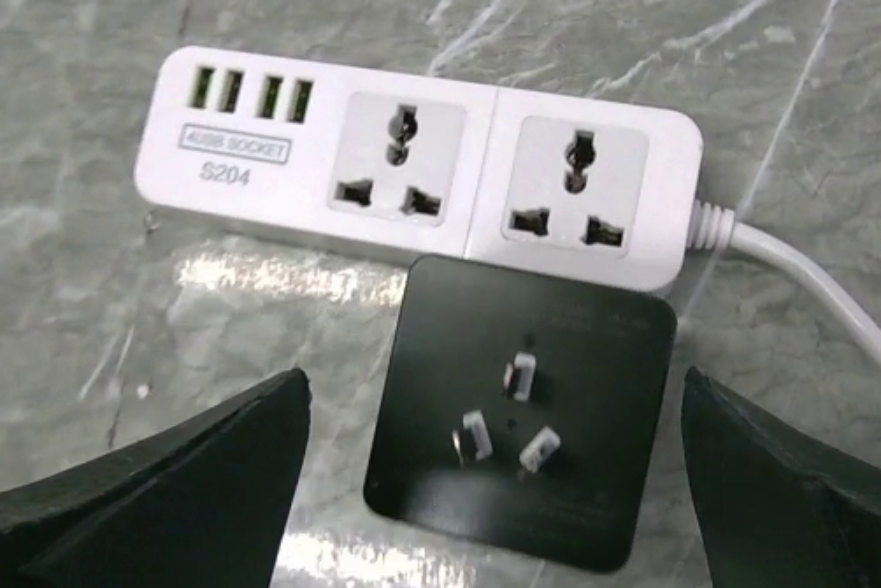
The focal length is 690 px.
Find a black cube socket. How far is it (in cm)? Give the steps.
Position in the image: (597, 343)
Edges: (386, 384), (653, 439)
Span in the image = √((653 − 386)² + (439 − 384)²) = 273 px
Physical span ≈ 6.8 cm
Depth = focal length × physical span / span in the image = 690 × 6.8 / 273 = 17.2 cm
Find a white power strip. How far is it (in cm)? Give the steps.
Position in the image: (344, 158)
Edges: (144, 132), (691, 207)
Span in the image = √((691 − 144)² + (207 − 132)²) = 552 px
Physical span ≈ 15.8 cm
Depth = focal length × physical span / span in the image = 690 × 15.8 / 552 = 19.8 cm
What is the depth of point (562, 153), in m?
0.183
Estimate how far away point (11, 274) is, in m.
0.236
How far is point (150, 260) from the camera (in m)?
0.230
